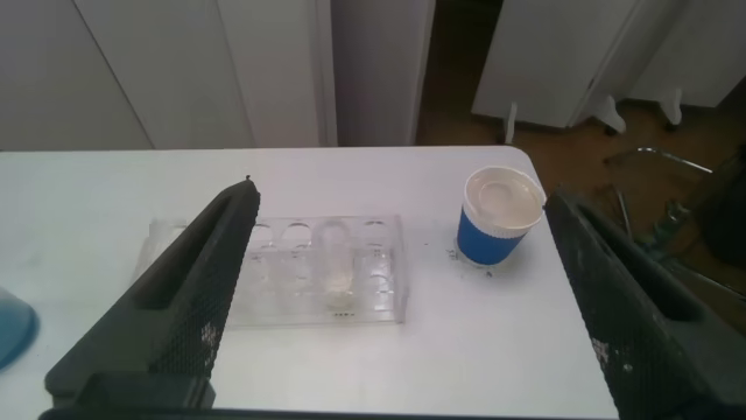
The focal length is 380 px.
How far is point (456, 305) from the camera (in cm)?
38.1
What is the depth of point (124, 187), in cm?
45.9
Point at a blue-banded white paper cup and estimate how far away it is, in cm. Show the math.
Location: (504, 196)
Endpoints: (493, 264), (508, 168)
Size in the image = sqrt((508 - 493)^2 + (264 - 168)^2) = 97 px
Physical size ≈ 9.9 cm
Depth = focal length * physical size / size in the image = 380 * 9.9 / 97 = 38.8 cm
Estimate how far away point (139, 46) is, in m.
1.126
